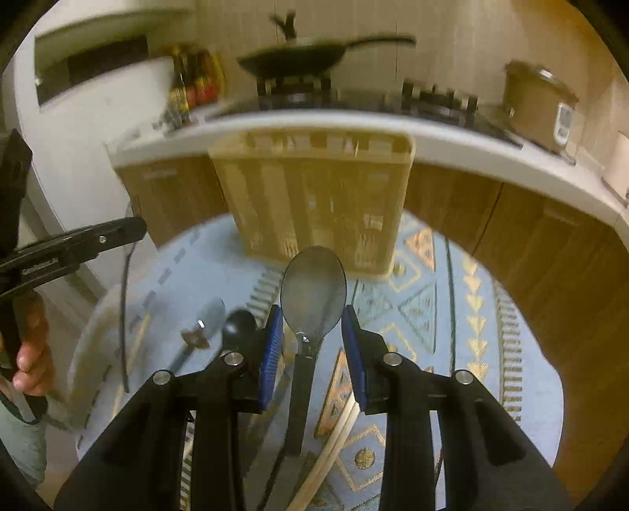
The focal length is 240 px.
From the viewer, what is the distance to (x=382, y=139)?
0.21 meters

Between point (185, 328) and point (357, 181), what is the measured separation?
22.8 cm

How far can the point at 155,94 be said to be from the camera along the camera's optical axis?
0.57 metres

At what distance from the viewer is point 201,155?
44.5 centimetres

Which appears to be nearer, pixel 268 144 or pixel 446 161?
pixel 268 144

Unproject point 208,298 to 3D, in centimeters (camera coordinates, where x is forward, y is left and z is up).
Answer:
(25.9, 12.2, -4.9)

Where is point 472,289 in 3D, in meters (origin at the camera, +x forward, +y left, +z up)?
(0.230, -0.180, -0.038)

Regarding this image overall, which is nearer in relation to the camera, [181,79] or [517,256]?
[517,256]

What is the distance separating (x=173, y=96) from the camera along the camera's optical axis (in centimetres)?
59.7

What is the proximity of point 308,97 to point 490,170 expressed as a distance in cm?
46.0

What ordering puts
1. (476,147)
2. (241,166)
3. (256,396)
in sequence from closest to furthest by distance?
(256,396)
(241,166)
(476,147)

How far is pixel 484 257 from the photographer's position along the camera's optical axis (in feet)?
1.54

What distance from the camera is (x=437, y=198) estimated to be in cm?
40.5

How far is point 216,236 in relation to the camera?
33.6 cm

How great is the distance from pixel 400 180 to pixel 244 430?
0.24m

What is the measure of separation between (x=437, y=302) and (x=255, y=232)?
21.0 centimetres

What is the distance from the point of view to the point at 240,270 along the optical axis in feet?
0.94

